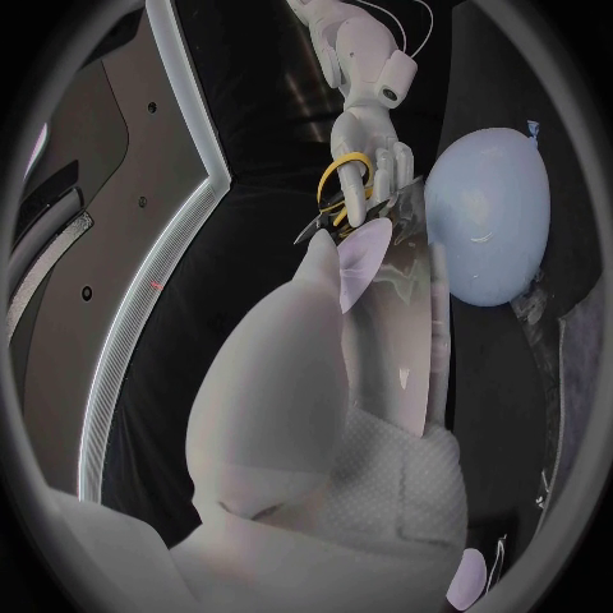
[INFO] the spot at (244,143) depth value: 117 cm.
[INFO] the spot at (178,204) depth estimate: 106 cm.
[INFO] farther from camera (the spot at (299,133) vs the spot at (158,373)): The spot at (299,133).
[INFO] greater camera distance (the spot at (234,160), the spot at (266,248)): The spot at (234,160).
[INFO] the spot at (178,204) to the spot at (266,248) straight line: 88 cm.
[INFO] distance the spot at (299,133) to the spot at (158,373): 160 cm.
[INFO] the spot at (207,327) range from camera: 85 cm.
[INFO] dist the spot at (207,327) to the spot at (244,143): 126 cm.
